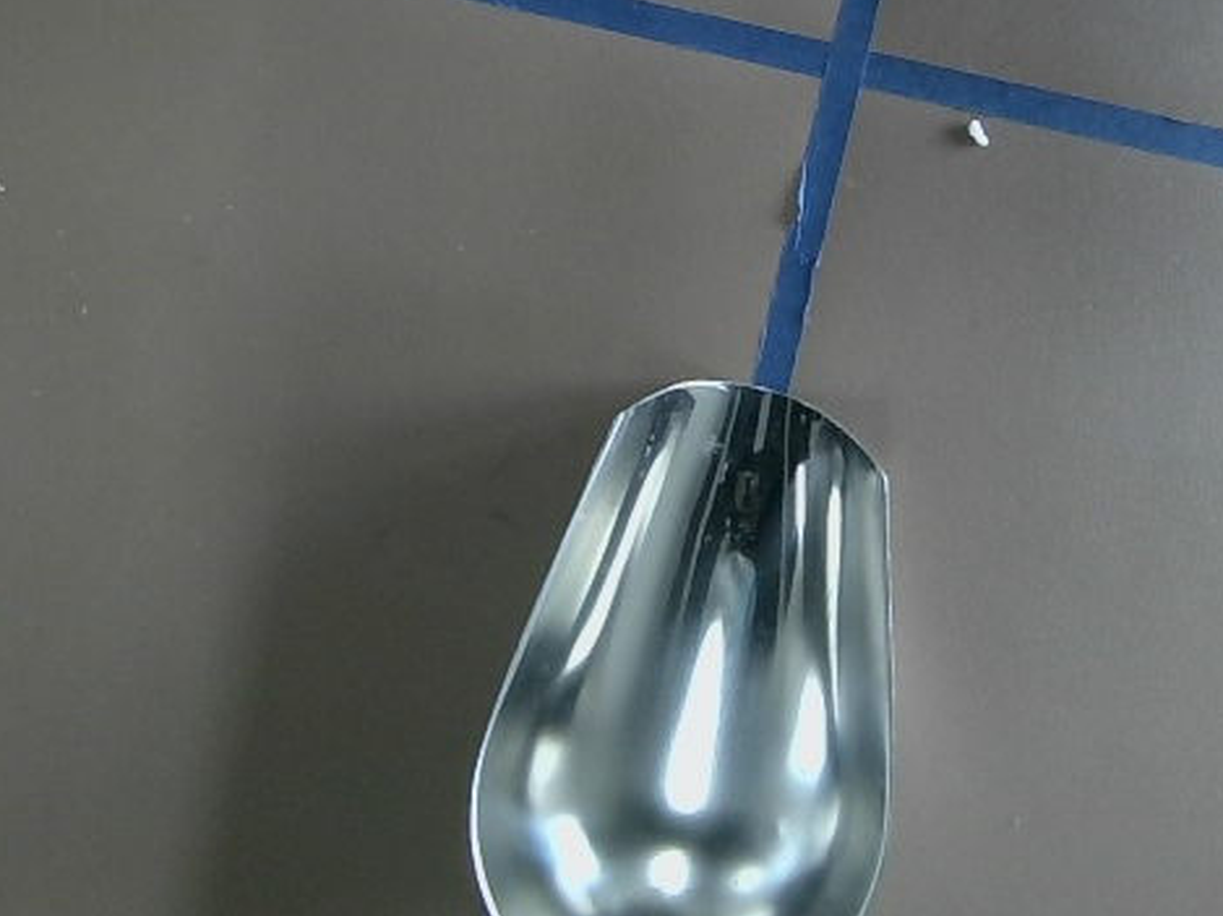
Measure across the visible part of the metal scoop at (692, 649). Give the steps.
Real span ≈ 9.2 cm
Edges: (520, 649), (887, 649)
Apparent span = 887 − 520 = 367 px
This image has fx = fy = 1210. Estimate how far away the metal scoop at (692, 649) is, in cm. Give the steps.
Distance = focal length × real span ÷ apparent span = 1210 × 9.2 ÷ 367 = 30.3 cm
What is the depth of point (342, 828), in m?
0.32
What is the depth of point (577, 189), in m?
0.33
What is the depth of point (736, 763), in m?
0.29
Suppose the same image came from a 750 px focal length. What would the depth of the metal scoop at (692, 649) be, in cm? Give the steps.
Distance = focal length × real span ÷ apparent span = 750 × 9.2 ÷ 367 = 18.8 cm
